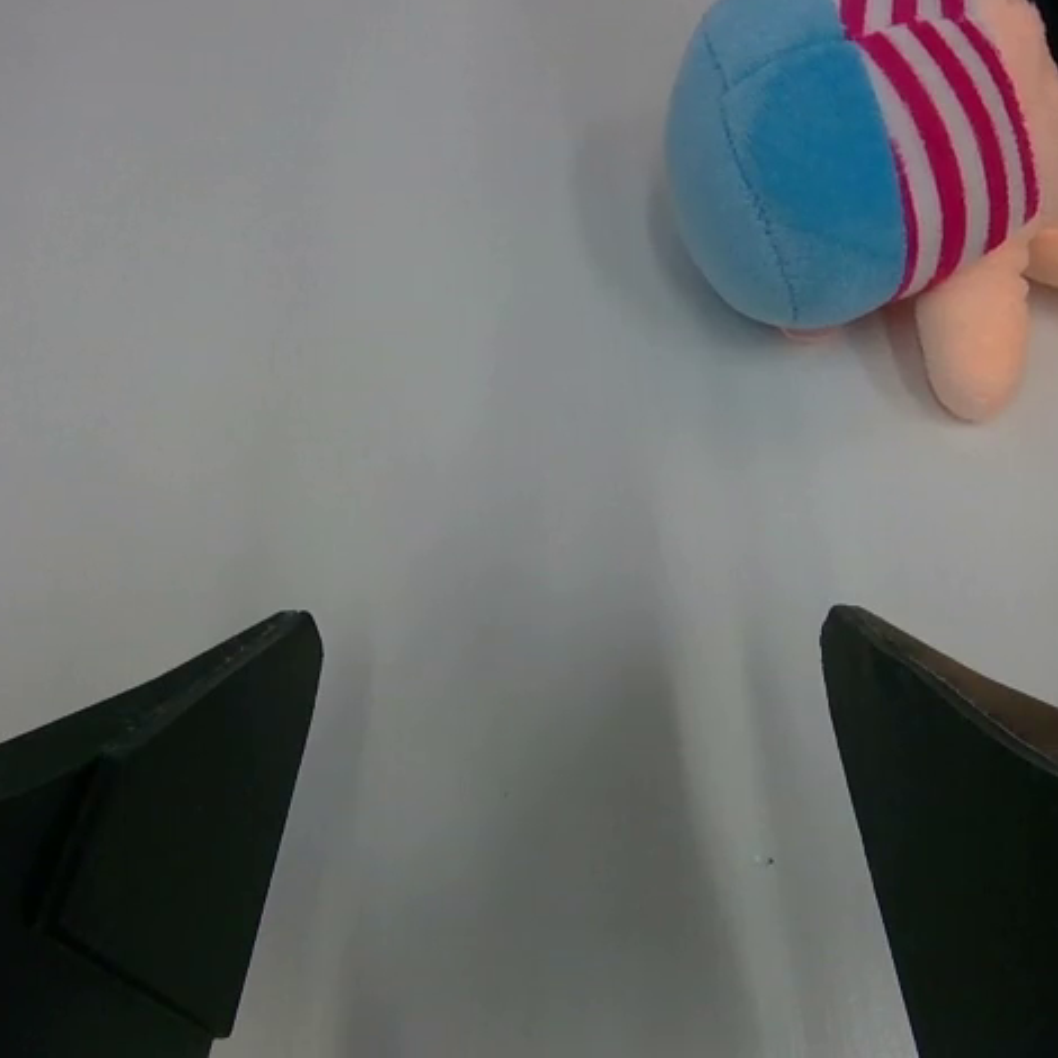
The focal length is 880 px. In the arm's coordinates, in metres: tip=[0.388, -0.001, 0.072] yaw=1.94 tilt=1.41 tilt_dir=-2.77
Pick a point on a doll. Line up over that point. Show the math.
Doll: pixel (937, 140)
Spot straight below the gripper: (576, 730)
Error right in the image ≈ 0.081 m
Error up in the image ≈ 0.110 m
Image right, in the arm's axes = (cos(yaw), sin(yaw)) = (cos(1.94), sin(1.94)) = (-0.361, 0.933)
Image up, in the arm's axes = (-sin(yaw), cos(yaw)) = (-0.933, -0.361)
Move = error right × image right + error up × image up = 0.081 × (-0.361, 0.933) + 0.110 × (-0.933, -0.361) = (-0.132, 0.036) m
Goal = tip + move = (0.388, -0.001) + (-0.132, 0.036) = (0.256, 0.035) m
Length of the move = √((-0.132)² + 0.036²) = 0.137 m
Lined up to begin with (within 0.02 m)? 0.137 ≥ 0.02, so no
